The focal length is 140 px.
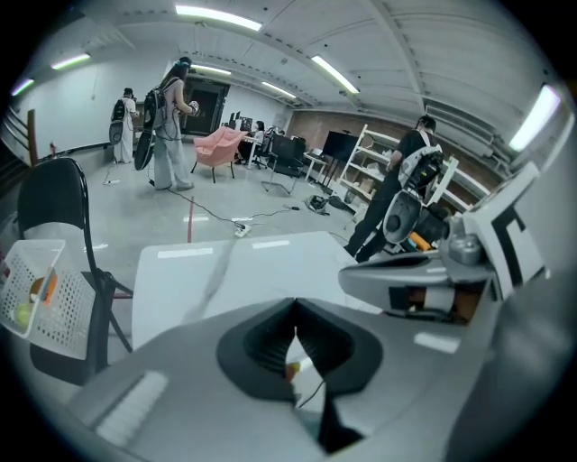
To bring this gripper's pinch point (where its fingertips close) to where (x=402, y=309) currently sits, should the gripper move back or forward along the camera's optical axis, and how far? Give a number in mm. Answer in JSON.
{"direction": "back", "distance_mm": 27}

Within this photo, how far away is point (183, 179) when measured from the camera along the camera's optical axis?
1.40 meters

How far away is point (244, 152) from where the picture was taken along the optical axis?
307.6cm

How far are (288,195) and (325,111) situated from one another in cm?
397.2

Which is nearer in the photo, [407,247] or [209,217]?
[209,217]

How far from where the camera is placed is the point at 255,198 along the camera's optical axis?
1915mm

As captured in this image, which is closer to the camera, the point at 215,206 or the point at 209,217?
the point at 209,217

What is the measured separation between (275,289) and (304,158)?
448.5cm

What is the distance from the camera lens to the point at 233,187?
1.98 m

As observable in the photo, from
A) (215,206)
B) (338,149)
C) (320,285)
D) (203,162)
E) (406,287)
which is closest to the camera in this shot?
(406,287)

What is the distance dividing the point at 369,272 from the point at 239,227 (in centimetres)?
123.9

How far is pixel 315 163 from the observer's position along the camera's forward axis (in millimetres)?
4303

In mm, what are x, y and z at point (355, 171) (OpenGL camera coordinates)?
(1669, 1578, -3277)

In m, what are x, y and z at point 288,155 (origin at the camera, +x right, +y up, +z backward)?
(-0.091, 1.381, -2.303)

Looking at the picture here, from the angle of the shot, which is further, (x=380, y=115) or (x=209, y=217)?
(x=380, y=115)

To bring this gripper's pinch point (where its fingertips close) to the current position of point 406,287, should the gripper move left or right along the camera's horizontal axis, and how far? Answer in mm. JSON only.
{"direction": "right", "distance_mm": 79}

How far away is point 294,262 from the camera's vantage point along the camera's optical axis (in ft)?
1.95

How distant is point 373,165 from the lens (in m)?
2.47

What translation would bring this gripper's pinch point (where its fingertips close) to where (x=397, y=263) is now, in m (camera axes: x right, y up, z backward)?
(0.101, 0.019, -0.011)

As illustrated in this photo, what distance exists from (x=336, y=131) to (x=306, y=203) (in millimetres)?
3151

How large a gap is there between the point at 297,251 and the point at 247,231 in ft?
2.44

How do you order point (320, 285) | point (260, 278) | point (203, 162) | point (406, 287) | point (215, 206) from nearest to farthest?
point (406, 287) < point (260, 278) < point (320, 285) < point (215, 206) < point (203, 162)

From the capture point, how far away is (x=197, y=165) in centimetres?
225.2

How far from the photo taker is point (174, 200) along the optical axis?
4.062 ft

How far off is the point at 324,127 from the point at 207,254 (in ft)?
17.34

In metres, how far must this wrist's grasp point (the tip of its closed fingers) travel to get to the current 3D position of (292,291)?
0.40

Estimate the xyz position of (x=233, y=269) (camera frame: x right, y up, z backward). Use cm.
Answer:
(-21.2, -13.8, -45.6)
